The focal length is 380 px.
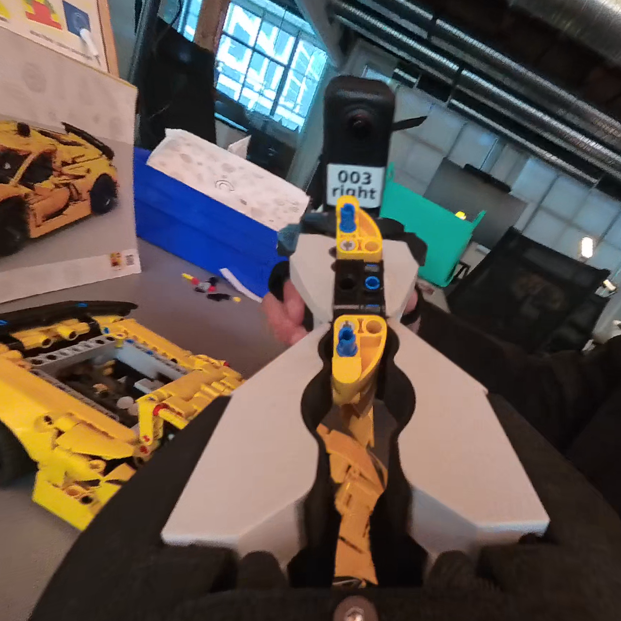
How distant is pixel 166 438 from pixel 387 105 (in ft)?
0.759

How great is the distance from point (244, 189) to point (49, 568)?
589mm

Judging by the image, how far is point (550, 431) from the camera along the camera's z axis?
37.6cm

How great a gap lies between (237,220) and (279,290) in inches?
11.78

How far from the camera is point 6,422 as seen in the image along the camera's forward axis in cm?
19.4

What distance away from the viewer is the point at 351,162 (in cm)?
27.1

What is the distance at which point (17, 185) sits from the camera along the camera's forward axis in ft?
1.141

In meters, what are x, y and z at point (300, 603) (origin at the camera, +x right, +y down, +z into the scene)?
(-0.001, 0.040, 0.047)

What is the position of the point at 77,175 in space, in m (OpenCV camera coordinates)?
(-0.206, -0.118, 0.403)

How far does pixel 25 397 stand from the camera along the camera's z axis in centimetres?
20.1

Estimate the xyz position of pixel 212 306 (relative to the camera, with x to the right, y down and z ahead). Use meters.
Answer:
(-0.114, 0.000, 0.498)

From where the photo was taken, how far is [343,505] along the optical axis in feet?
0.688

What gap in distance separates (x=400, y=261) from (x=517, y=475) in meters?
0.150

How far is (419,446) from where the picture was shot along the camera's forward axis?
0.075 metres

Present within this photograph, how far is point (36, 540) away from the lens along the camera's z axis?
19.0 cm

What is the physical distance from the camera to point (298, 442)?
0.080 m

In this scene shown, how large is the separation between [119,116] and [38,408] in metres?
0.341
